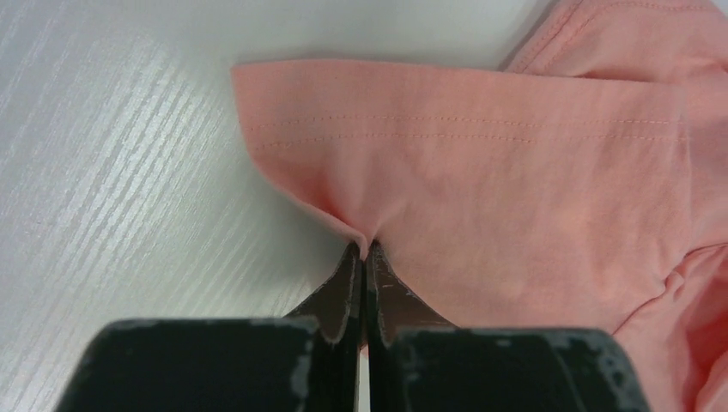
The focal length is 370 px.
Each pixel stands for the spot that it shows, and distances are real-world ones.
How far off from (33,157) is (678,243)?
26.7 centimetres

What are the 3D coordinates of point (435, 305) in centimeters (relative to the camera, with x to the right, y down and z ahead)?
(2.8, 4.1, 15.8)

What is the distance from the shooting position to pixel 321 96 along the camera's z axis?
5.04 inches

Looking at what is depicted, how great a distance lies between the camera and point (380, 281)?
103mm

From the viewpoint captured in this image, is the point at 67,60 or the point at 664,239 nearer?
the point at 67,60

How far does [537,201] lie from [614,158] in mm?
43

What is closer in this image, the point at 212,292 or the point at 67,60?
the point at 67,60

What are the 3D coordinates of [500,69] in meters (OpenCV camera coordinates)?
(0.052, -0.055, 0.148)

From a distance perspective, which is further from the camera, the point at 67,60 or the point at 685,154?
the point at 685,154

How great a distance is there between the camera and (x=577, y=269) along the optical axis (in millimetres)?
173

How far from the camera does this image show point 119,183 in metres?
0.12

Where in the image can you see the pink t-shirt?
(481,172)

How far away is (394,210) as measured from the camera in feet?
0.47

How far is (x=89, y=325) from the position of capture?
0.13 meters

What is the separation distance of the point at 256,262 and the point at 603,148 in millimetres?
155

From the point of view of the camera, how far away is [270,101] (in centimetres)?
12.5

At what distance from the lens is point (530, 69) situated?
14.8 centimetres

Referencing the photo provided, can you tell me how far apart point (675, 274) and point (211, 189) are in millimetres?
235
